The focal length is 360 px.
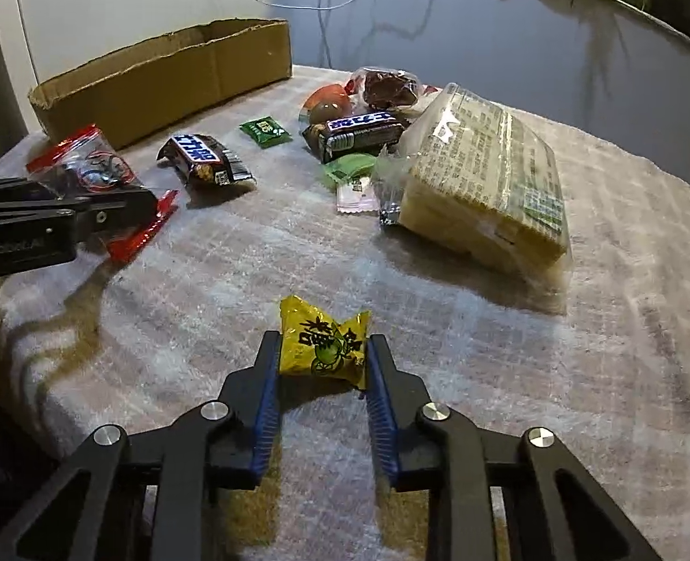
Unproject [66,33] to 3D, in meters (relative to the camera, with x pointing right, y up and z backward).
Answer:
(-0.368, 0.324, -0.273)

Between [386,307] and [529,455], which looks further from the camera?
[386,307]

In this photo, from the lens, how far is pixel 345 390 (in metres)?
0.119

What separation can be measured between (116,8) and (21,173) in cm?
31.4

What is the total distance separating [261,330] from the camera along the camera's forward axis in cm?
13.3

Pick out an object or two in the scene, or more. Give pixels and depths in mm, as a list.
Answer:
- yellow candy (324, 346): 114 mm
- wafer pack (486, 189): 138 mm

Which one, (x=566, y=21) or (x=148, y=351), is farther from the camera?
(x=566, y=21)

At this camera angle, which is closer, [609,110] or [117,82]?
[117,82]

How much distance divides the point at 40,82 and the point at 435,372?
0.535 m

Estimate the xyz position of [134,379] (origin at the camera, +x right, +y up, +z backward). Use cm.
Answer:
(-7.8, -3.9, -11.4)

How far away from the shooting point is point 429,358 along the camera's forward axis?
0.420 ft

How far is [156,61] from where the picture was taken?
208 millimetres

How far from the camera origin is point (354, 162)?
0.207 metres

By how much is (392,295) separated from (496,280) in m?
0.051

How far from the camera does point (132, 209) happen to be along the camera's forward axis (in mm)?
148

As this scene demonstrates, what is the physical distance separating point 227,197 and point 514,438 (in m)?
0.179

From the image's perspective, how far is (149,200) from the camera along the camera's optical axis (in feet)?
0.515

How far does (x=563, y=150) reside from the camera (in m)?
0.261
